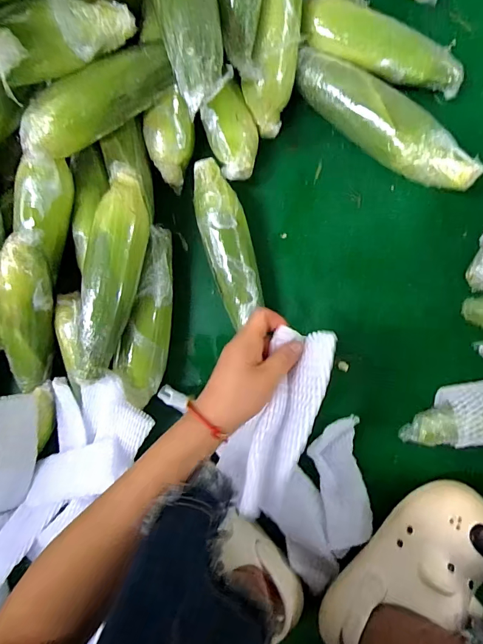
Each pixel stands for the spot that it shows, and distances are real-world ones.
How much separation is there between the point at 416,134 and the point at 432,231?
0.127 meters

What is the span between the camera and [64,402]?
52.3cm

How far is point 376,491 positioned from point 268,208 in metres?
0.401

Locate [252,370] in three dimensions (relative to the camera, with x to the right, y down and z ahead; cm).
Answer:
(1.0, 4.5, 35.8)

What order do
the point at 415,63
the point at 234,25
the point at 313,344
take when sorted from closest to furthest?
1. the point at 313,344
2. the point at 234,25
3. the point at 415,63

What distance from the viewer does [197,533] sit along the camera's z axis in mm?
346

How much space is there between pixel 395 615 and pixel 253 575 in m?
0.163

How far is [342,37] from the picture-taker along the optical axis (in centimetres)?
48.3

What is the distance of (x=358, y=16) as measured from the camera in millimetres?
476

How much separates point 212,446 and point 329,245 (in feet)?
1.032

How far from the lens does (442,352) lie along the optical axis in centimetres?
52.5

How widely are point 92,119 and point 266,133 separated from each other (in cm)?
21.0

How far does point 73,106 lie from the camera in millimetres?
417

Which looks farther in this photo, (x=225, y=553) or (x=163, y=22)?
(x=225, y=553)

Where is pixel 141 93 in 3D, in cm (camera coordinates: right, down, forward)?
(-11.0, -25.3, 43.8)

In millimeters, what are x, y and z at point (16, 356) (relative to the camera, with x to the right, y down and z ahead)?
(-291, 45, 505)

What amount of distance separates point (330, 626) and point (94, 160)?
2.164ft

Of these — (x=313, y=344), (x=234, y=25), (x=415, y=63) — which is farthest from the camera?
(x=415, y=63)

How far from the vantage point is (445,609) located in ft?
1.326

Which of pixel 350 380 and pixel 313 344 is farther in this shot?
pixel 350 380

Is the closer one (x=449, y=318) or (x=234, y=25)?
(x=234, y=25)

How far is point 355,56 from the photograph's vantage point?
1.595 feet

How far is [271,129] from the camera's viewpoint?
0.504 meters
